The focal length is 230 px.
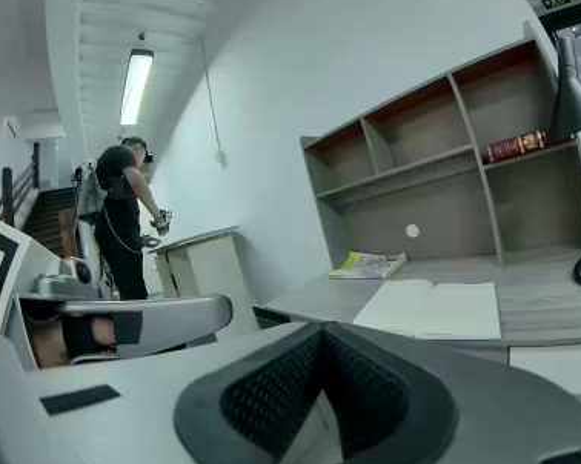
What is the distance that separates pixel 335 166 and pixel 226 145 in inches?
42.21

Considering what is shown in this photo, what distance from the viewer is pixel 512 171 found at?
0.480 meters

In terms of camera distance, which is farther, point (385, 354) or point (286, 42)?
point (286, 42)

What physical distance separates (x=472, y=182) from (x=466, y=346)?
530 mm

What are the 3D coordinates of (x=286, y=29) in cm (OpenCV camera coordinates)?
(-6.1, -110.9, 101.9)

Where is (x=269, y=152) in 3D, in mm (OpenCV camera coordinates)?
(-132, -469, 1343)

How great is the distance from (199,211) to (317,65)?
6.337ft

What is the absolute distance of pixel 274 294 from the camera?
166.3 centimetres

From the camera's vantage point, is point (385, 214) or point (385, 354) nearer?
point (385, 354)

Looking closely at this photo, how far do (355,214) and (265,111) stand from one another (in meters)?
0.852

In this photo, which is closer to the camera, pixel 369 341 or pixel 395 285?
pixel 369 341

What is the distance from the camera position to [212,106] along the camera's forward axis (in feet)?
5.838

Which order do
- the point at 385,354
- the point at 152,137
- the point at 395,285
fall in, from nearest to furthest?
the point at 385,354 < the point at 395,285 < the point at 152,137

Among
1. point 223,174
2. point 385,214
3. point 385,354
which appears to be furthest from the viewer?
point 223,174

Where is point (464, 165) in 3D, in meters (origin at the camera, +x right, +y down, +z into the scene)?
(0.535, -0.201, 0.573)

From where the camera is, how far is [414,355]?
0.072 metres

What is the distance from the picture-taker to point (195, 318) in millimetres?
140

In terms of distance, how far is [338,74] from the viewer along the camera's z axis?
2.850 ft

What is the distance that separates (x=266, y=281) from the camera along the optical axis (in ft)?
5.582

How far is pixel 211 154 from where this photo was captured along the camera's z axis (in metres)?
1.938

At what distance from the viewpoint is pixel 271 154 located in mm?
1334

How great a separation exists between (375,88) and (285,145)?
0.594 meters

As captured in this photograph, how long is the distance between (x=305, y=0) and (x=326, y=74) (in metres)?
0.496
